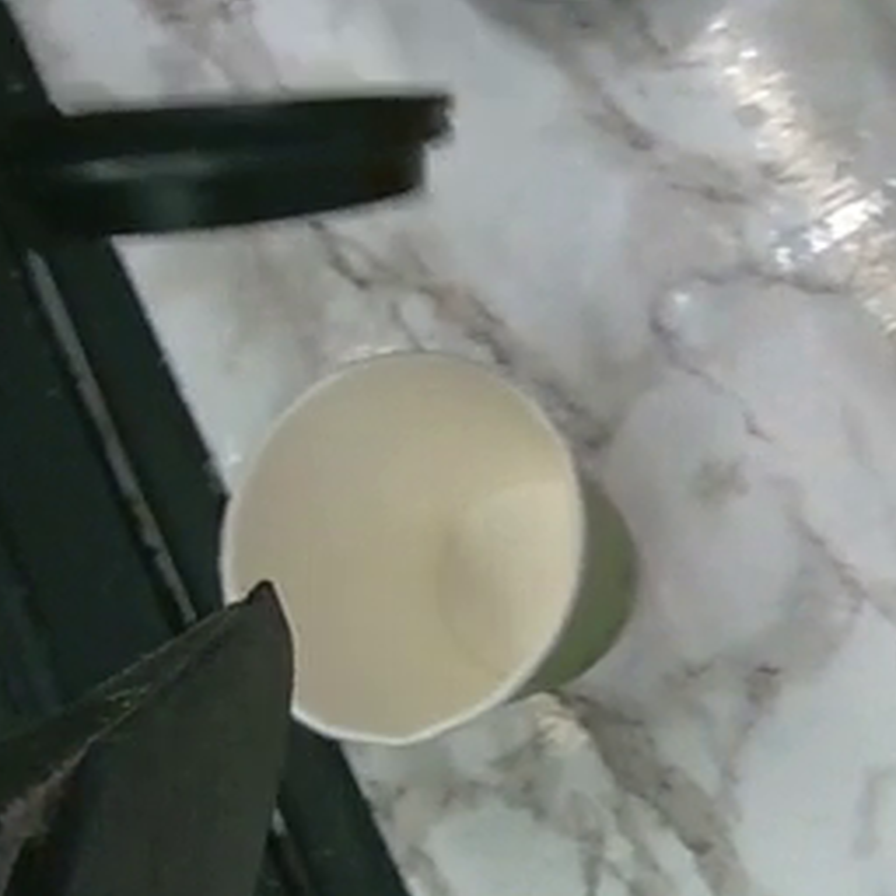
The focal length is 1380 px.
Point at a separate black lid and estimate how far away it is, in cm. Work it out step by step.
Location: (250, 162)
Endpoints: (207, 107), (214, 225)
Apparent size = sqrt((214 - 207)^2 + (225 - 107)^2) = 118 px
True size ≈ 1.9 cm
Distance from the camera = focal length * true size / apparent size = 1380 * 1.9 / 118 = 22.2 cm
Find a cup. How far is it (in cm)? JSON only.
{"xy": [439, 547], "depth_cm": 41.8}
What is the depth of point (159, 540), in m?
0.450
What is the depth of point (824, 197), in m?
0.416
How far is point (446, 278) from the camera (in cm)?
43.9
